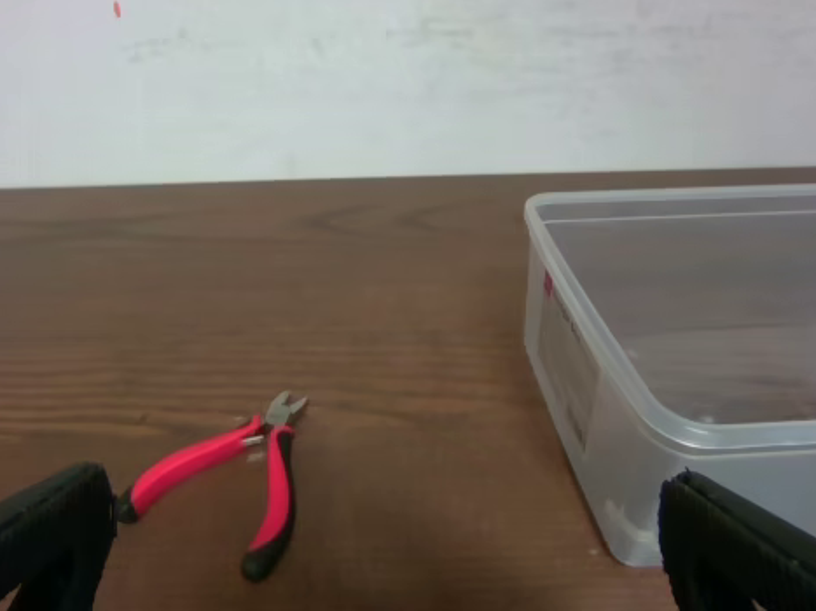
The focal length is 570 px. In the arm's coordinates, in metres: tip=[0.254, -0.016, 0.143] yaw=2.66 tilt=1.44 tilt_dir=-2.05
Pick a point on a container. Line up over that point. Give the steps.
Container: at (738, 304)
Where the gripper would land: below the image
Gap right in the image ≈ 0.237 m
Gap up in the image ≈ 0.259 m
Image right, in the arm's axes = (cos(yaw), sin(yaw)) = (cos(2.66), sin(2.66)) = (-0.886, 0.463)
Image up, in the arm's axes = (-sin(yaw), cos(yaw)) = (-0.463, -0.886)
Move = gap right × image right + gap up × image up = 0.237 × (-0.886, 0.463) + 0.259 × (-0.463, -0.886) = (-0.330, -0.120) m
Goal = tip + move = (0.254, -0.016) + (-0.330, -0.120) = (-0.076, -0.136) m
Length of the move = √((-0.330)² + (-0.120)²) = 0.351 m
Lined up already (within 0.02 m)? 0.351 ≥ 0.02, so no
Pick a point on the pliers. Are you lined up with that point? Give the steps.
Pliers: at (268, 428)
Where the gripper would land: below the image
Gap right in the image ≈ -0.066 m
Gap up in the image ≈ 0.157 m
Image right, in the arm's axes = (cos(yaw), sin(yaw)) = (cos(2.66), sin(2.66)) = (-0.886, 0.463)
Image up, in the arm's axes = (-sin(yaw), cos(yaw)) = (-0.463, -0.886)
Move = gap right × image right + gap up × image up = -0.066 × (-0.886, 0.463) + 0.157 × (-0.463, -0.886) = (-0.014, -0.170) m
Goal = tip + move = (0.254, -0.016) + (-0.014, -0.170) = (0.240, -0.186) m
Length of the move = √((-0.014)² + (-0.170)²) = 0.171 m
Lined up (within 0.02 m)? 0.171 ≥ 0.02, so no
